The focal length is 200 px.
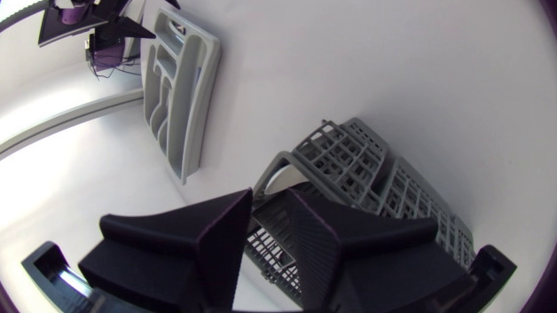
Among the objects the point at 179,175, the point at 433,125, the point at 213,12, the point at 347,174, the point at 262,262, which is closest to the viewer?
the point at 347,174

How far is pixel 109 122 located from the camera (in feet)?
2.586

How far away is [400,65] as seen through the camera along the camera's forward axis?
5.66 inches

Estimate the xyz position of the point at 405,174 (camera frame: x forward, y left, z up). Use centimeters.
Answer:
(15.7, -11.6, -1.8)

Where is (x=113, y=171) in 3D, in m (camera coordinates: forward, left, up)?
(0.643, 0.700, -0.080)

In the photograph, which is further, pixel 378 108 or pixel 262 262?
pixel 262 262

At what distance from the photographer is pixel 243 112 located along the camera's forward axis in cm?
29.9

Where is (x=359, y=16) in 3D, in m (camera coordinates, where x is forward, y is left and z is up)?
(0.146, -0.080, 0.131)

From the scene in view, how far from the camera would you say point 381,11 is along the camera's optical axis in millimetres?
131

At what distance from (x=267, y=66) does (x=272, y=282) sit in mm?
256

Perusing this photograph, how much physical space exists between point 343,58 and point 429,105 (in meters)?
0.096

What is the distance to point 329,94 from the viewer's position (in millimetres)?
203

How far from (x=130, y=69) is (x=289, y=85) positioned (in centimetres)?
135.4

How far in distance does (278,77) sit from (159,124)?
1.451 feet

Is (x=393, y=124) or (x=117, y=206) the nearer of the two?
(x=393, y=124)

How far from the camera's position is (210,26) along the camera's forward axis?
0.277 m

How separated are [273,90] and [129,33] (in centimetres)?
26.8

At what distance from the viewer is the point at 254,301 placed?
539mm

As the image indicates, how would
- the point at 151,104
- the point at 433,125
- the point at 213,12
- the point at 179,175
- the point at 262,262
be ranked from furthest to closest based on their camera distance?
the point at 151,104 > the point at 179,175 > the point at 213,12 > the point at 262,262 > the point at 433,125

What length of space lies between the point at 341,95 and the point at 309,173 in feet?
0.409

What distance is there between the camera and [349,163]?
12.7 cm

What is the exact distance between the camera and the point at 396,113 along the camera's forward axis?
0.164m

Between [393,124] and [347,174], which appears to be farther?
[393,124]
